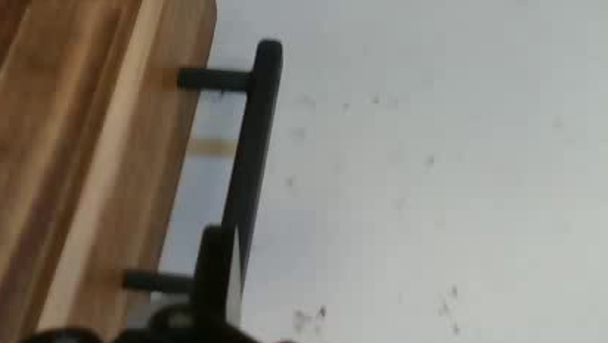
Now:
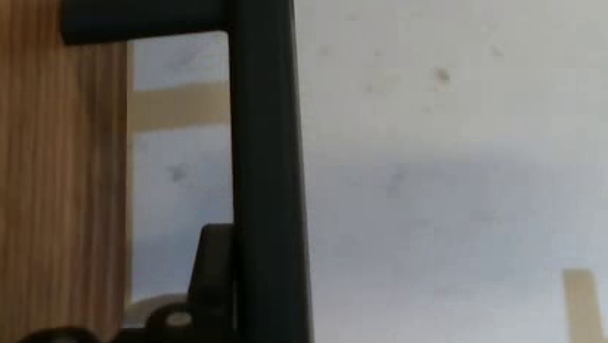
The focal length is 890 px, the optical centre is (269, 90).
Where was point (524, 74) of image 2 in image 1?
[472, 157]
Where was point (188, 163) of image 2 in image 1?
[296, 170]
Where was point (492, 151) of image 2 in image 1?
[450, 188]
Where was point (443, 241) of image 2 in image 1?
[419, 223]
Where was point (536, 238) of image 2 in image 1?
[465, 229]
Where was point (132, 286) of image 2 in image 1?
[258, 219]
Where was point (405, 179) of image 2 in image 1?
[405, 194]
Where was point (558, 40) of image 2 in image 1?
[492, 145]
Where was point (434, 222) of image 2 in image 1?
[416, 215]
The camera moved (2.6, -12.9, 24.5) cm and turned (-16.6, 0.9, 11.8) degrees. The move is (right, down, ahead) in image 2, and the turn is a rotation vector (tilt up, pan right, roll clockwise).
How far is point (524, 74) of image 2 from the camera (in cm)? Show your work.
Match in image 1: (472, 157)
Lens distortion: small
Without the rotation = (472, 157) rotated by (16.6, -0.9, -11.8) degrees = (445, -145)
Shift in y = -145 - 74 = -219 px
Pixels from centre = -145 - 90 = -235 px
Depth = (focal length * move down - pixels from centre * move ahead) / shift = (890 * (-12.9) - (-235) * 24.5) / (-219) = (-11481 - (-5757.5)) / (-219) = -5723.5 / (-219) = 26.1 cm
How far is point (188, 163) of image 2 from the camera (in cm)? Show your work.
Match in image 1: (296, 170)
Lens distortion: small
Without the rotation = (296, 170) rotated by (16.6, -0.9, -11.8) degrees = (271, -95)
Shift in y = -95 - 163 = -258 px
Pixels from centre = -95 - 90 = -185 px
Depth = (focal length * move down - pixels from centre * move ahead) / shift = (890 * (-12.9) - (-185) * 24.5) / (-258) = (-11481 - (-4532.5)) / (-258) = -6948.5 / (-258) = 26.9 cm
